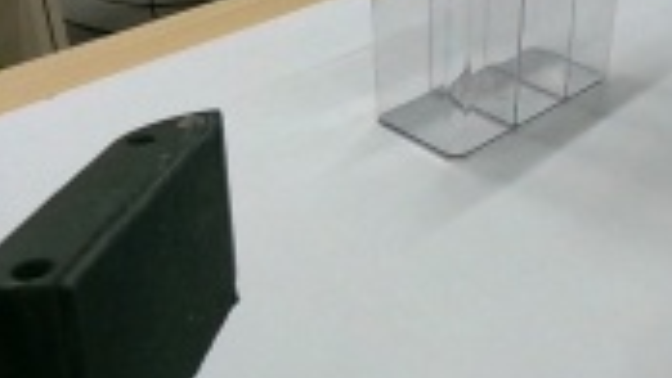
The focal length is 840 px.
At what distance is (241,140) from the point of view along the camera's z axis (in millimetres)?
420

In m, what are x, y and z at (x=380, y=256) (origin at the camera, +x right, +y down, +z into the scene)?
(0.019, 0.026, 0.338)

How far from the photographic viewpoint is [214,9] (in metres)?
0.605

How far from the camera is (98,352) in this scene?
0.244ft

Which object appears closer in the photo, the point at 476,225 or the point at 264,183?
the point at 476,225

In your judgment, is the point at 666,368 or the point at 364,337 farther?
the point at 364,337

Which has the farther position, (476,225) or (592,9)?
(592,9)

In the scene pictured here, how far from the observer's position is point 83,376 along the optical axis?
73 mm

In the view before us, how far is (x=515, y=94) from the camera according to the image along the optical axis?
1.301ft

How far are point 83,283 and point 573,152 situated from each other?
349 mm

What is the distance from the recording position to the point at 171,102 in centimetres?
45.6

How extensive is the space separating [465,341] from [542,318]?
0.100 ft

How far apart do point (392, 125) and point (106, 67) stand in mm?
206

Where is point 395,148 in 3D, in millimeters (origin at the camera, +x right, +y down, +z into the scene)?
(30, -20, 404)

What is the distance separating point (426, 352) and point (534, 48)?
0.553 ft

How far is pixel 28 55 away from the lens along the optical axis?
70.53 inches

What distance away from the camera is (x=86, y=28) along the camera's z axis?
1954 mm
